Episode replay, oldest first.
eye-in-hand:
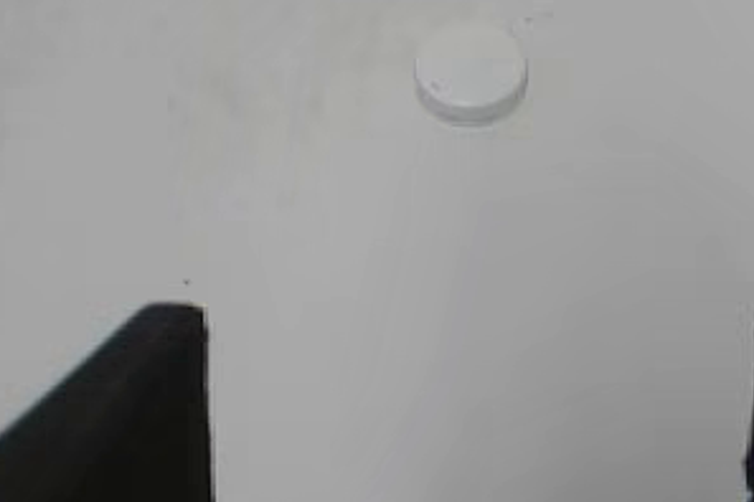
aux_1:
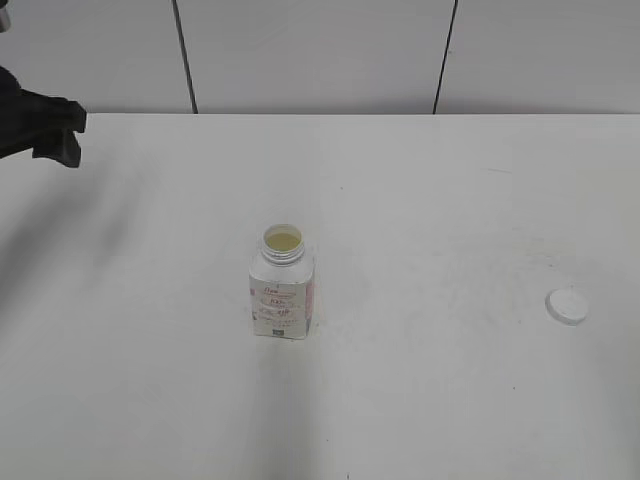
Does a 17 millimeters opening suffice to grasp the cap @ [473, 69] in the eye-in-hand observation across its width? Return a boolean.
false
